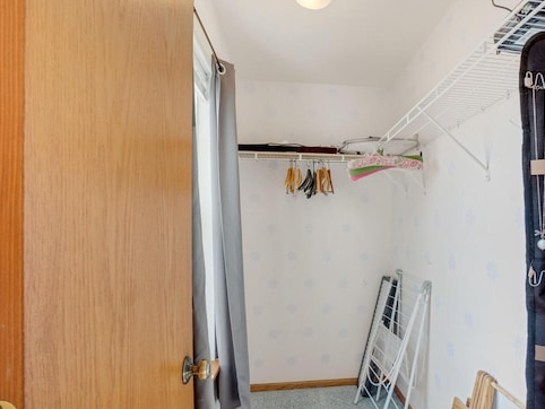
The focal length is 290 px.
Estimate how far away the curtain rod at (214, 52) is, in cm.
146.4
